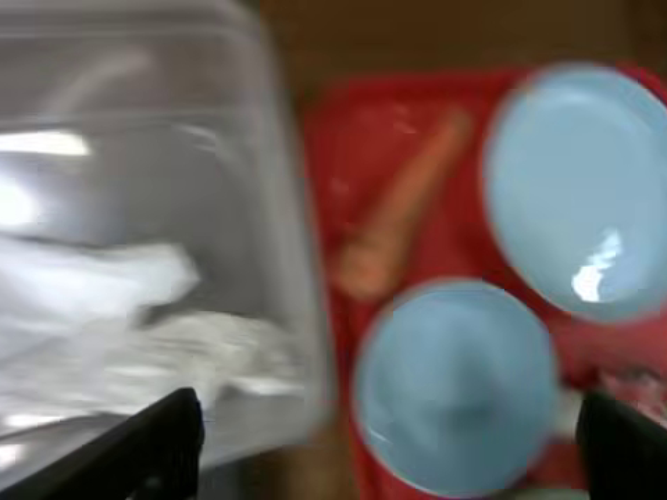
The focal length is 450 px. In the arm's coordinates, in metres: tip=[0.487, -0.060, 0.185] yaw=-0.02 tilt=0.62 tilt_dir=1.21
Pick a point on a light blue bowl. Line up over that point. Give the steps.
Light blue bowl: at (456, 367)
Going straight down, the gripper lands at: (322, 346)
Gap right in the image ≈ 0.089 m
Gap up in the image ≈ -0.016 m
Image right, in the arm's axes = (cos(yaw), sin(yaw)) = (cos(-0.02), sin(-0.02)) = (1.000, -0.020)
Image up, in the arm's axes = (-sin(yaw), cos(yaw)) = (0.020, 1.000)
Move = gap right × image right + gap up × image up = 0.089 × (1.000, -0.020) + (-0.016) × (0.020, 1.000) = (0.089, -0.018) m
Goal = tip + move = (0.487, -0.060) + (0.089, -0.018) = (0.576, -0.078) m
Distance to move = √(0.089² + (-0.018)²) = 0.091 m
Lined up before moving (within 0.02 m)? 0.091 ≥ 0.02, so no
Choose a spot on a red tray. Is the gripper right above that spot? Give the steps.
Red tray: at (367, 124)
Going straight down, the gripper lands at: (322, 346)
Gap right in the image ≈ 0.026 m
Gap up in the image ≈ 0.144 m
Image right, in the arm's axes = (cos(yaw), sin(yaw)) = (cos(-0.02), sin(-0.02)) = (1.000, -0.020)
Image up, in the arm's axes = (-sin(yaw), cos(yaw)) = (0.020, 1.000)
Move = gap right × image right + gap up × image up = 0.026 × (1.000, -0.020) + 0.144 × (0.020, 1.000) = (0.029, 0.143) m
Goal = tip + move = (0.487, -0.060) + (0.029, 0.143) = (0.516, 0.083) m
Distance to move = √(0.029² + 0.143²) = 0.146 m
Lined up (within 0.02 m)? 0.146 ≥ 0.02, so no
